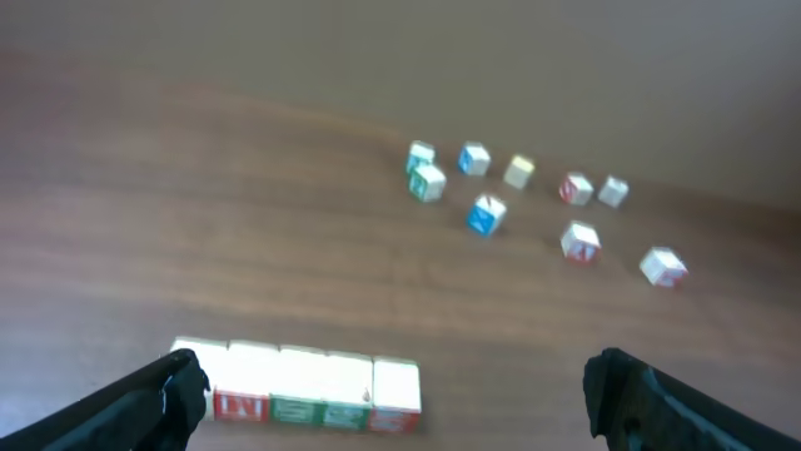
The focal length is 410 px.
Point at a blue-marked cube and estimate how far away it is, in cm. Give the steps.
Position in the image: (488, 212)
Edge pixels: (477, 232), (495, 198)
Size in the image = sqrt((495 - 477)**2 + (232 - 198)**2) = 38 px
Actual size ~ 4.4 cm
Depth = focal length * actual size / size in the image = 410 * 4.4 / 38 = 47.5 cm
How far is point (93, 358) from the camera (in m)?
0.248
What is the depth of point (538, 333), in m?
0.362
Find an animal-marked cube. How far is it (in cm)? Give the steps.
Position in the image: (396, 412)
Edge pixels: (373, 393), (419, 398)
Size in the image = sqrt((419 - 373)**2 + (398 - 393)**2) = 46 px
Actual size ~ 2.9 cm
Depth = focal length * actual size / size in the image = 410 * 2.9 / 46 = 25.8 cm
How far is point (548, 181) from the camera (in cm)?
62.0
